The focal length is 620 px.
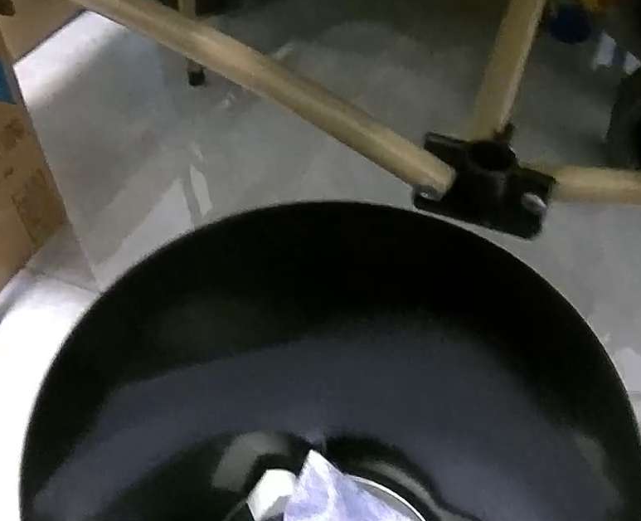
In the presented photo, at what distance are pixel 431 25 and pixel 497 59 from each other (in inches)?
29.34

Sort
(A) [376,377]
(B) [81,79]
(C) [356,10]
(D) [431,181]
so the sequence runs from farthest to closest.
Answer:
1. (C) [356,10]
2. (B) [81,79]
3. (A) [376,377]
4. (D) [431,181]

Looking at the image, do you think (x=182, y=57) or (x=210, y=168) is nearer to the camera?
(x=210, y=168)

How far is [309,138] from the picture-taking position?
0.725m

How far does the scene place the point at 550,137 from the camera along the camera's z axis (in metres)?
0.745

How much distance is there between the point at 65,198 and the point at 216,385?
45.2cm

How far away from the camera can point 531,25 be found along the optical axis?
0.248m

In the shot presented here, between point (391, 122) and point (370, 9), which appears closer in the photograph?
point (391, 122)

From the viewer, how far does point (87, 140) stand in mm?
732

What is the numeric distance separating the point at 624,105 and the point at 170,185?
0.518 meters

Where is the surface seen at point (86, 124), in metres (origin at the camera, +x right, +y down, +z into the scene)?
(-0.302, -0.186, 0.754)

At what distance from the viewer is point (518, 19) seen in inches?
9.75

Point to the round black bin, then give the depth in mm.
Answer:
(329,317), 297 mm

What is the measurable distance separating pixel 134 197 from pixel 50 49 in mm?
433

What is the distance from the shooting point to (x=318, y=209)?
257mm

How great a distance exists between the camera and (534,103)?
2.603 feet

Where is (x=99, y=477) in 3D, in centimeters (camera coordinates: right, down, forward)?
(-9.5, 8.8, 23.8)

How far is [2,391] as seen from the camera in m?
0.508
